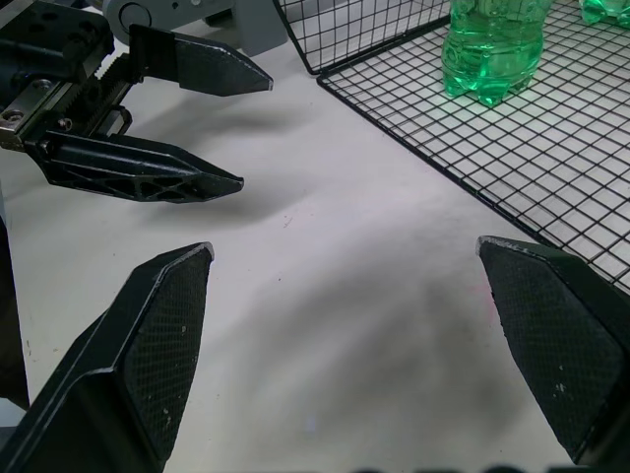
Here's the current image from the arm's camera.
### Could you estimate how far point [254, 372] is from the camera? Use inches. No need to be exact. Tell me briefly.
Approximately 6 inches.

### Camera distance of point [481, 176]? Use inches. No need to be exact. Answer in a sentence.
That's 9 inches.

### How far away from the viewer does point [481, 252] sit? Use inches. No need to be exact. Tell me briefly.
Approximately 4 inches.

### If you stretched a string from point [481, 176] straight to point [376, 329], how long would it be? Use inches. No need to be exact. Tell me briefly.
Close to 4 inches.

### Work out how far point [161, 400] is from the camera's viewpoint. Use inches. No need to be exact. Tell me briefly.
Estimated at 3 inches.

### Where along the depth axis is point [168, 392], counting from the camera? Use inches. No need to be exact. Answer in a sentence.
Its depth is about 3 inches.

